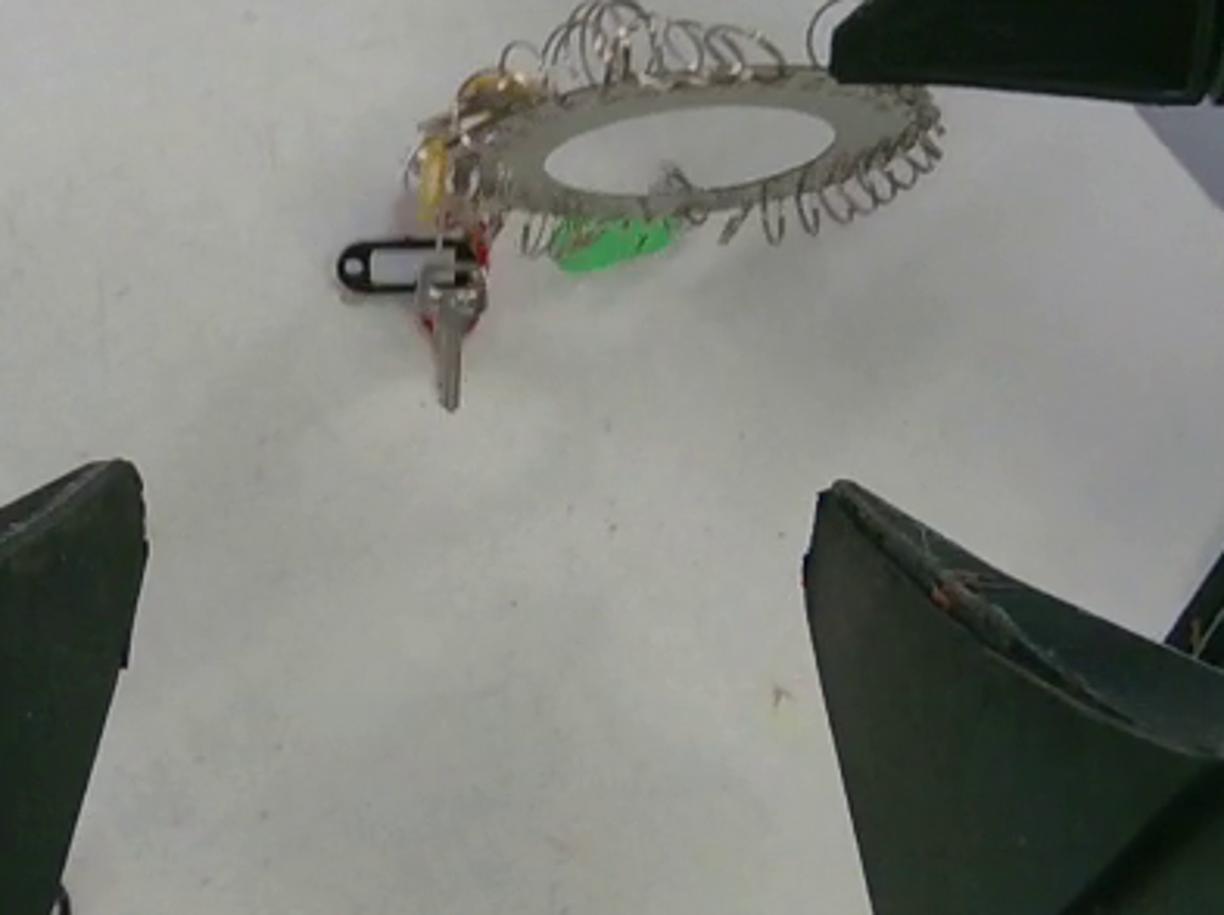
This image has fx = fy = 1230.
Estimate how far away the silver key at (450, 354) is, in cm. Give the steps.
Physical size ≈ 5.5 cm
Edge pixels: (450, 262), (450, 409)
Size in the image = 409 - 262 = 147 px
Distance = focal length * physical size / size in the image = 1230 * 5.5 / 147 = 46.0 cm
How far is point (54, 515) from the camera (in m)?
0.123
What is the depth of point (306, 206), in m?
0.451
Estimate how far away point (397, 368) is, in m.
0.437
